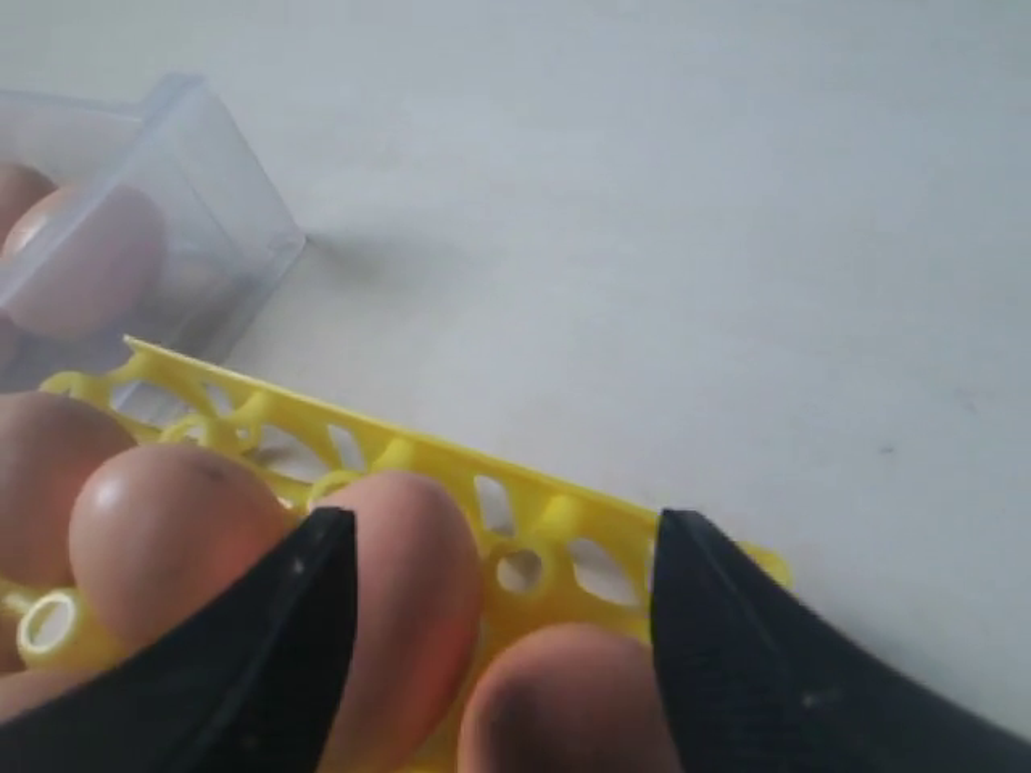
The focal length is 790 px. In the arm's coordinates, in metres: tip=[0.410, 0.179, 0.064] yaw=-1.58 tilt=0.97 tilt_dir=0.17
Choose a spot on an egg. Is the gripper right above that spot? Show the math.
Egg: at (564, 699)
Spot straight below the gripper: (545, 616)
Error right in the picture ≈ 0.004 m
Error up in the picture ≈ -0.015 m
Picture right, in the arm's axes = (cos(yaw), sin(yaw)) = (cos(-1.58), sin(-1.58)) = (-0.009, -1.000)
Picture up, in the arm's axes = (-sin(yaw), cos(yaw)) = (1.000, -0.009)
Move = error right × picture right + error up × picture up = 0.004 × (-0.009, -1.000) + (-0.015) × (1.000, -0.009) = (-0.015, -0.004) m
New position = tip + move = (0.410, 0.179) + (-0.015, -0.004) = (0.395, 0.175) m
Distance to move = √((-0.015)² + (-0.004)²) = 0.016 m
Lined up (within 0.02 m)? 0.016 < 0.02, so yes
